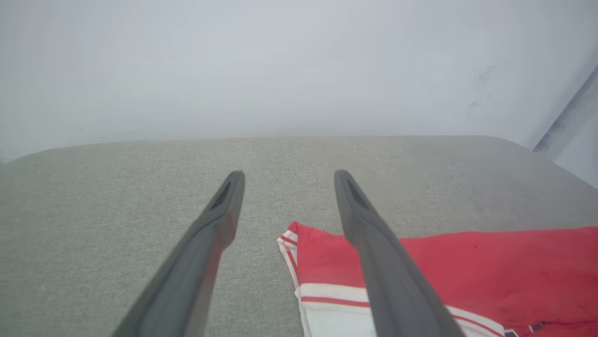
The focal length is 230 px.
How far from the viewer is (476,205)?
32.5cm

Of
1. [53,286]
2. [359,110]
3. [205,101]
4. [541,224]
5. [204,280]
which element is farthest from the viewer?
[359,110]

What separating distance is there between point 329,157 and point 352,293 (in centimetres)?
23.4

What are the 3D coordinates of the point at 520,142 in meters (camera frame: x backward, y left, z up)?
(-0.941, -0.948, 0.073)

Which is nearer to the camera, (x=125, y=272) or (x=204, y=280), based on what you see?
(x=204, y=280)

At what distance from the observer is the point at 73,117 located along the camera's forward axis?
524 millimetres

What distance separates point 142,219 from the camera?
0.824 ft

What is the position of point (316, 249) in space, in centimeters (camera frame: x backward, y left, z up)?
(-21.4, -1.7, -8.5)

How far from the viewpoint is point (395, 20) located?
21.49 inches

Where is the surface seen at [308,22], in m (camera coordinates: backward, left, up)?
(-0.510, -0.023, 0.306)

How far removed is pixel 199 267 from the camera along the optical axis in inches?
2.45

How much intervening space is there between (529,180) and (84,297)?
2.117 feet

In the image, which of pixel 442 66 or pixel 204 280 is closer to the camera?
pixel 204 280

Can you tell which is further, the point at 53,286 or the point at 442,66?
the point at 442,66

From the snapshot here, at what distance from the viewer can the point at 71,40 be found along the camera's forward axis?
43.7cm

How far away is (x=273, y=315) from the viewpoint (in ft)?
0.620

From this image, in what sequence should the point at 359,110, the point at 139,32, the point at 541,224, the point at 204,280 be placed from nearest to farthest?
the point at 204,280 → the point at 541,224 → the point at 139,32 → the point at 359,110

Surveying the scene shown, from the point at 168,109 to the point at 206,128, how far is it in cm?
9.9

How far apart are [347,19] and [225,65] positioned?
0.299 meters

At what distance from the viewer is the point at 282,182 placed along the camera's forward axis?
326mm

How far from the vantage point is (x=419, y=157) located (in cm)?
42.5

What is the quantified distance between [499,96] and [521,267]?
76.9cm

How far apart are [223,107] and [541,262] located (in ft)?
2.062
